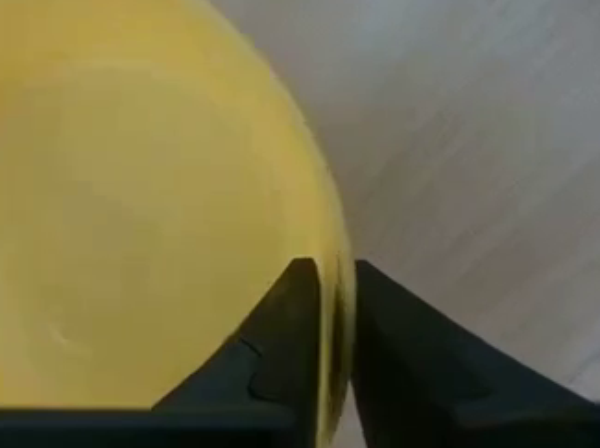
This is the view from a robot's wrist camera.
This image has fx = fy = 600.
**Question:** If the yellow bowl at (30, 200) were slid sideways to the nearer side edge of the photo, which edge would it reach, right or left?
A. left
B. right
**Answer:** A

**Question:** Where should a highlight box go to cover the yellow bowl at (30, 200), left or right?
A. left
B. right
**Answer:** A

